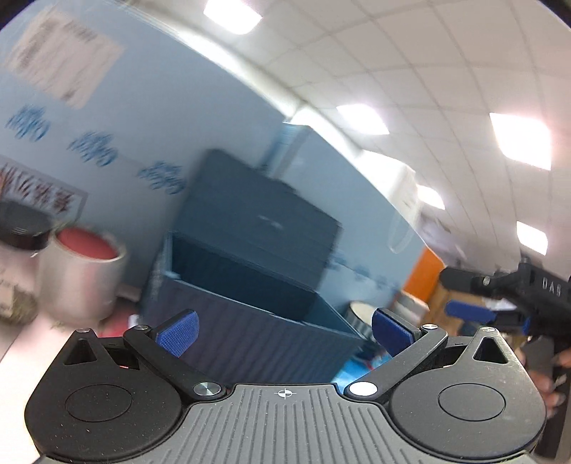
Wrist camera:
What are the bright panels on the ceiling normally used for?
They are normally used to light the room.
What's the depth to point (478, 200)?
3367 mm
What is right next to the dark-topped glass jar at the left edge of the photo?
A pale container with a red top is next to it.
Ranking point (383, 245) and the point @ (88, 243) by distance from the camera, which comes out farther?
Point (383, 245)
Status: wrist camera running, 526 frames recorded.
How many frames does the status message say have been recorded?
The status message says 526 frames have been recorded.
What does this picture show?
A gripper with two dark rounded arms and blue pads is in front of an open dark box on a table, with jars nearby, a pale blue wall behind and bright ceiling lights above.
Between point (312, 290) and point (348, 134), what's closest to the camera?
Point (312, 290)
